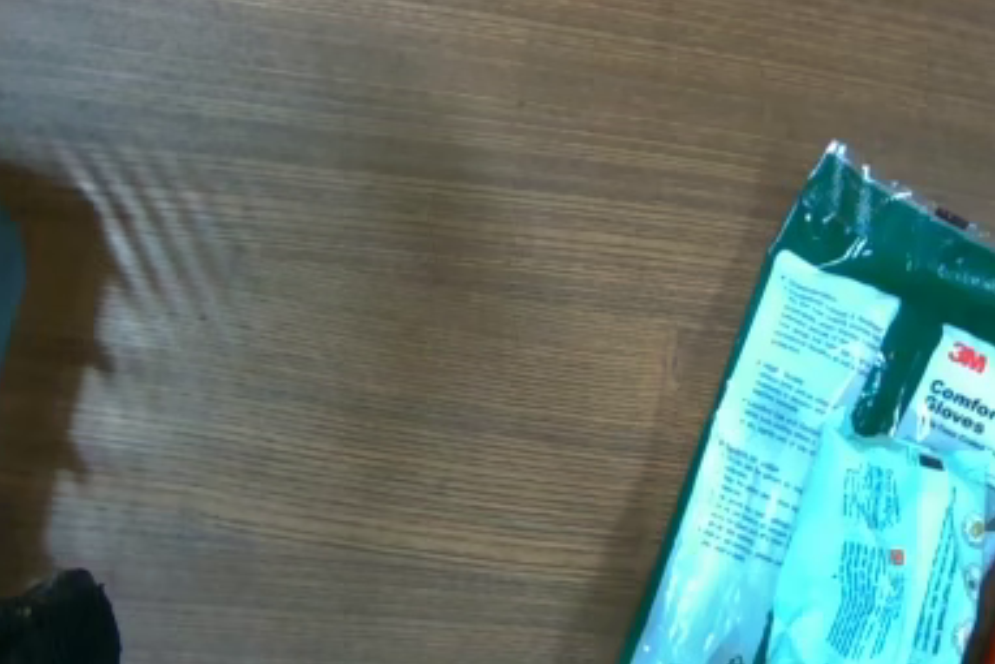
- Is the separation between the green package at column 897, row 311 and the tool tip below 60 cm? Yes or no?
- yes
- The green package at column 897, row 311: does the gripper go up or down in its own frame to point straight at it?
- down
